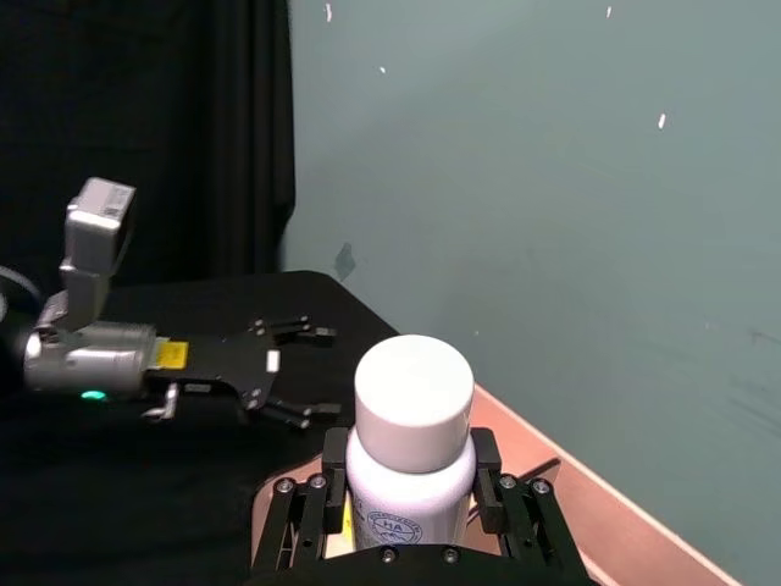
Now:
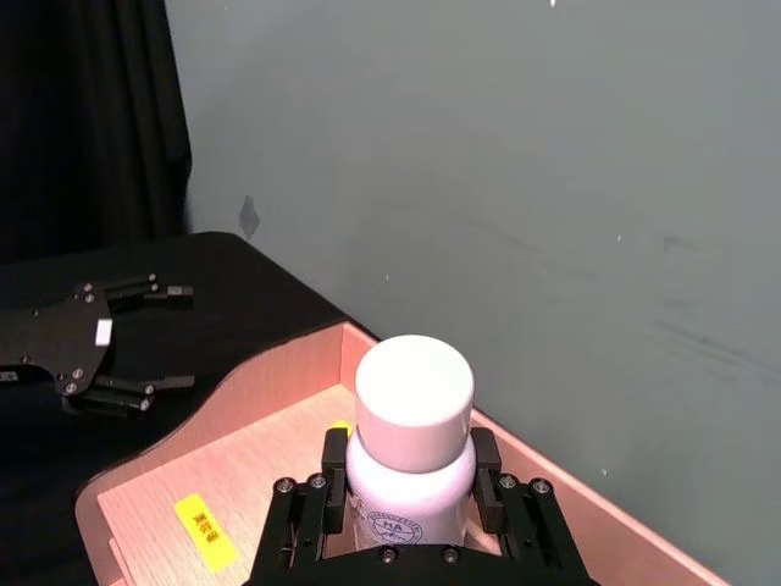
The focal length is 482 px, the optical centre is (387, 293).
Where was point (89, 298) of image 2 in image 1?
[260, 331]
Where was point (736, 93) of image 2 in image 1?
out of view
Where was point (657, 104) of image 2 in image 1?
[750, 219]
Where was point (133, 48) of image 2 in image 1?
[262, 108]
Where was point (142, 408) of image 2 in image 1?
[302, 426]
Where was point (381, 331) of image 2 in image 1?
hidden
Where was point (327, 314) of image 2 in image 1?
hidden
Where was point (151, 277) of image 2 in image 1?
[303, 318]
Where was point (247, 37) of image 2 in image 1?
[368, 110]
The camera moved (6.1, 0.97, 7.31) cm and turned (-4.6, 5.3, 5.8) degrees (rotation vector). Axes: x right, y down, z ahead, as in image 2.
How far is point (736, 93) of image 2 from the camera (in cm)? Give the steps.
Match in image 1: out of view, so can't triangulate
Depth by eye ≈ 27.6 cm
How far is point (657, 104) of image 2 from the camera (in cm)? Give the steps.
Match in image 1: (750, 219)
Lens distortion: small
Corrected for the turn = (750, 219) rotated by (4.6, -5.3, -5.8) degrees = (680, 152)
Shift in y = 152 - 104 = 48 px
Pixels from centre = 152 - 293 = -141 px
Depth = (focal length · move down - pixels from centre · move ahead) / shift = (482 · 0.97 - (-141) · 7.31) / 48 = (467.54 - (-1030.71)) / 48 = 1498.25 / 48 = 31.2 cm
